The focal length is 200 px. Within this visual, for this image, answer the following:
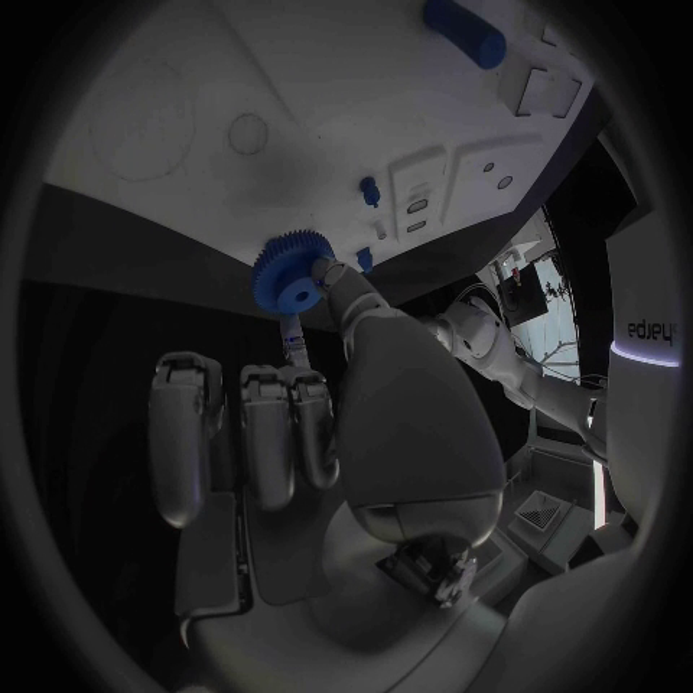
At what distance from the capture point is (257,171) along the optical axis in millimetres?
103

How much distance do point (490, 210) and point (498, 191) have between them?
0.048 m

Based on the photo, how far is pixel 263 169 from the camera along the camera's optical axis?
0.339ft

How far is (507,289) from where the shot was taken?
1.357 meters

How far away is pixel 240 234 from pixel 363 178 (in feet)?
0.371

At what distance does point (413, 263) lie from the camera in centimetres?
35.8

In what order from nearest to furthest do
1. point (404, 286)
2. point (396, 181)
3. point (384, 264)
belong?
1. point (396, 181)
2. point (384, 264)
3. point (404, 286)

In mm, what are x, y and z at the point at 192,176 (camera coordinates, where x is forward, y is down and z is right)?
(81, -85, -94)

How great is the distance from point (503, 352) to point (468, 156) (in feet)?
1.257

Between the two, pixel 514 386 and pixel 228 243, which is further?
pixel 514 386

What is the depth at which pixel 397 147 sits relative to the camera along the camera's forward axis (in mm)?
117

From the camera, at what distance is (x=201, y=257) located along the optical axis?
0.479 ft

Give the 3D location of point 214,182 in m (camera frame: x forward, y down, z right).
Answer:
(0.093, -0.086, -0.085)

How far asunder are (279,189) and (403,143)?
3.93 inches

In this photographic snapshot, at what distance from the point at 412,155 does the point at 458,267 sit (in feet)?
1.425

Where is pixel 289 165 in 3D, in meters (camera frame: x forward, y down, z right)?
(0.109, -0.100, -0.037)

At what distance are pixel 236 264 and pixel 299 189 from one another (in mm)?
98

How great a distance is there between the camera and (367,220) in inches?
7.70

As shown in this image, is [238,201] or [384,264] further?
[384,264]

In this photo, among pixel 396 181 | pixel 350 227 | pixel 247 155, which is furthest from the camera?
pixel 350 227

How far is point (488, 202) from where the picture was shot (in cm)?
19.4

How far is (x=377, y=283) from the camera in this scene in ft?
1.320

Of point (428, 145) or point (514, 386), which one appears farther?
point (514, 386)
